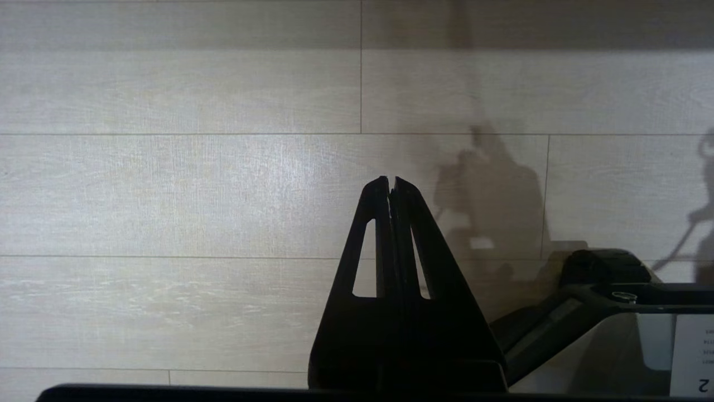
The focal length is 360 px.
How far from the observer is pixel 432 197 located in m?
0.56

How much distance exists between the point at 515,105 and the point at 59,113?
70.3cm

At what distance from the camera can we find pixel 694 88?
1.752 ft

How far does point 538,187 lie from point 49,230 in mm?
786

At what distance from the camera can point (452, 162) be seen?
557mm

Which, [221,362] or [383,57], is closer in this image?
[383,57]

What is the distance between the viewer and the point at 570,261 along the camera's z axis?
0.55m

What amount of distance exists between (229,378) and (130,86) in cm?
49.5

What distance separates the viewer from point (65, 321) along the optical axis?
60.3 cm

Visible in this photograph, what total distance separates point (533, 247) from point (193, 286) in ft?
1.80

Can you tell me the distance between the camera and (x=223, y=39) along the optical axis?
54.2 cm

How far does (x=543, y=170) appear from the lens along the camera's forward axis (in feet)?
1.82

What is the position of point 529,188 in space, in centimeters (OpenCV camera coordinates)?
(26.2, -2.3, 56.0)

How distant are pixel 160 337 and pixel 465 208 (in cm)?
54.4

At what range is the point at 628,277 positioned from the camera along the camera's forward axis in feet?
1.45

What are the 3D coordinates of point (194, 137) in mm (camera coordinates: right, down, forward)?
(-255, -102, 561)

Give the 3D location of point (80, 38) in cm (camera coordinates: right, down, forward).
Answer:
(-42.4, -25.0, 54.6)

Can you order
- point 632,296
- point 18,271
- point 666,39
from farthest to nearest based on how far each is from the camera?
point 18,271 → point 666,39 → point 632,296

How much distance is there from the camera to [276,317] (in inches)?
23.33

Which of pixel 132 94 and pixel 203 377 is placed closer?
pixel 132 94

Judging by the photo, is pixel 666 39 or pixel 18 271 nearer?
pixel 666 39

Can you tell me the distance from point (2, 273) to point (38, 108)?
282mm

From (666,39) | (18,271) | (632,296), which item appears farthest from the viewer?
(18,271)
